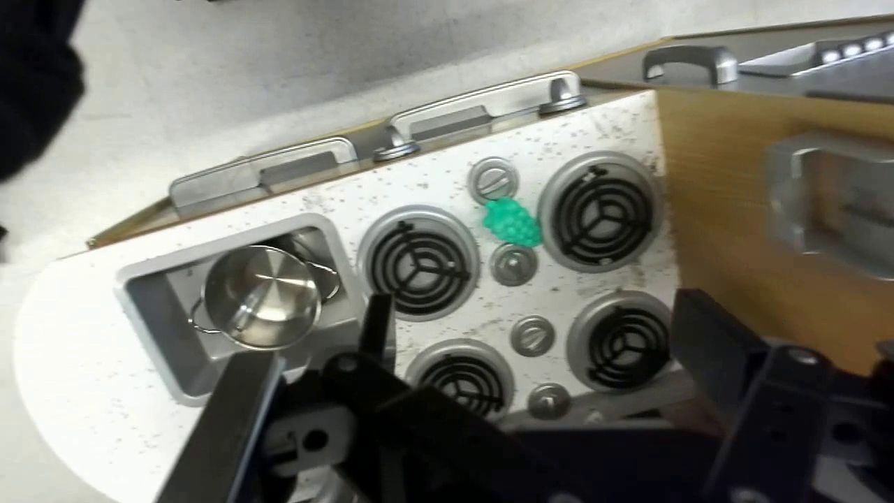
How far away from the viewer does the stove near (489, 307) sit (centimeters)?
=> Somewhere near 57.7 centimeters.
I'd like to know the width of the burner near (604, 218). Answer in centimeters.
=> Roughly 12.6 centimeters.
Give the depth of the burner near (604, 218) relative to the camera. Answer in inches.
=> The burner near (604, 218) sits about 20.8 inches away.
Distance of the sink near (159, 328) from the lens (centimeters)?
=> Roughly 56.7 centimeters.
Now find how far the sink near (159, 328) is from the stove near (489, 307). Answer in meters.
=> Roughly 0.367 meters.
